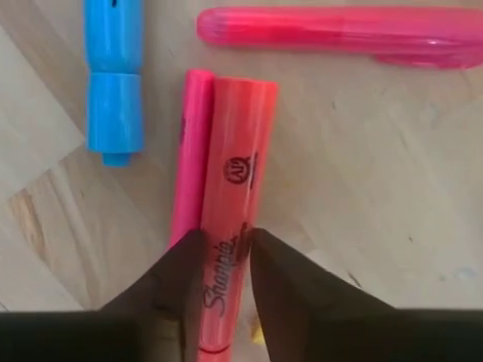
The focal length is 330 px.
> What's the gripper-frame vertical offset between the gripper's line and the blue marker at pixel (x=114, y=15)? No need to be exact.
up by 7 centimetres
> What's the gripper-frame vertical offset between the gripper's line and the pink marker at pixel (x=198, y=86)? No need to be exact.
up by 5 centimetres
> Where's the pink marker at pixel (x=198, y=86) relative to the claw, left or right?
left
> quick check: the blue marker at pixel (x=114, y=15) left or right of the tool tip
left
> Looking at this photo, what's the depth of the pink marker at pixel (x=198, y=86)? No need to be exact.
9 centimetres
